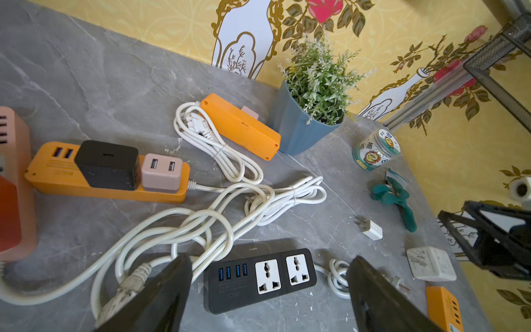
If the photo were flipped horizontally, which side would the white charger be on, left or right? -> left
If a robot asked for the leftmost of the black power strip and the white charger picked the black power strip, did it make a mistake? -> no
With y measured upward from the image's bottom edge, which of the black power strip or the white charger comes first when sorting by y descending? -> the white charger
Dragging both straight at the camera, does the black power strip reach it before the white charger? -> yes
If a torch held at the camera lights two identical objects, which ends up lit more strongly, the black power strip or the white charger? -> the black power strip
